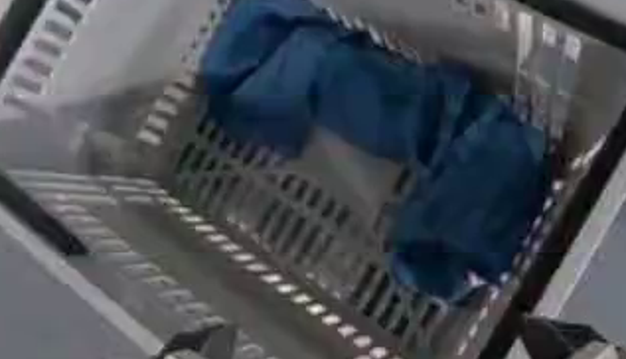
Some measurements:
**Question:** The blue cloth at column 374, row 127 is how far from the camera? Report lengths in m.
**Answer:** From the viewpoint of this photo, the blue cloth at column 374, row 127 is 0.547m away.

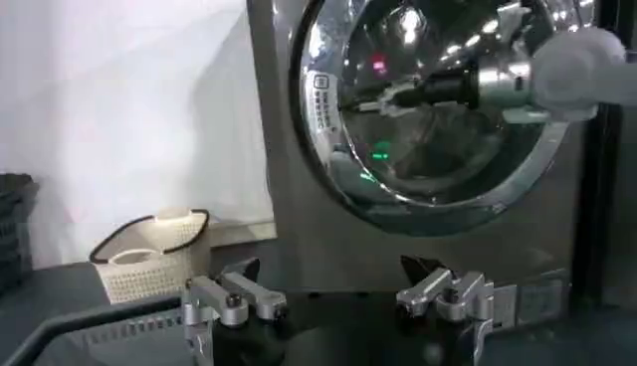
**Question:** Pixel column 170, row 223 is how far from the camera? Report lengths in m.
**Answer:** From the viewpoint of this photo, pixel column 170, row 223 is 1.019m away.

